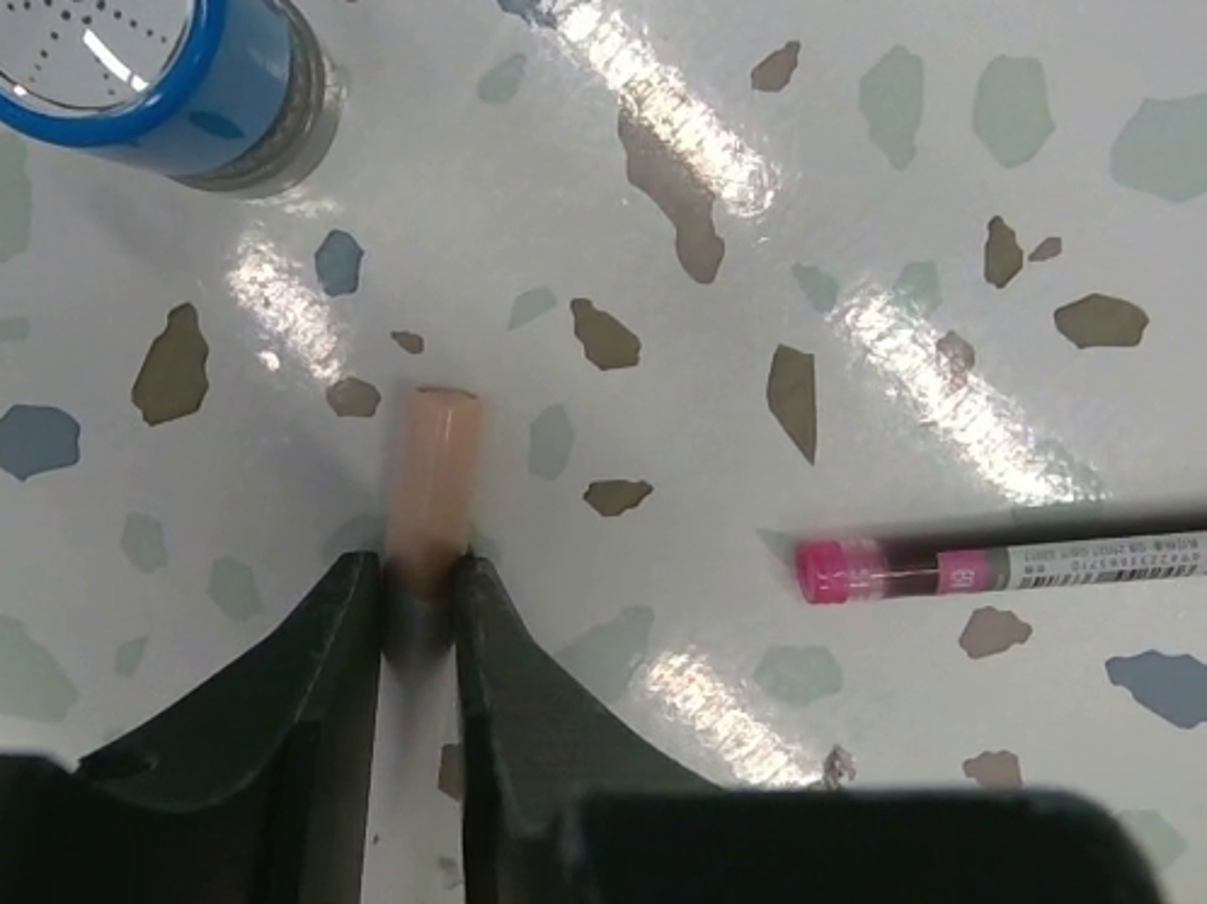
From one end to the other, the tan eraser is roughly 3.3 centimetres.
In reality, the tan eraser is 1.2 centimetres wide.
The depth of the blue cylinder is 8.3 centimetres.
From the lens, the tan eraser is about 14.4 centimetres away.
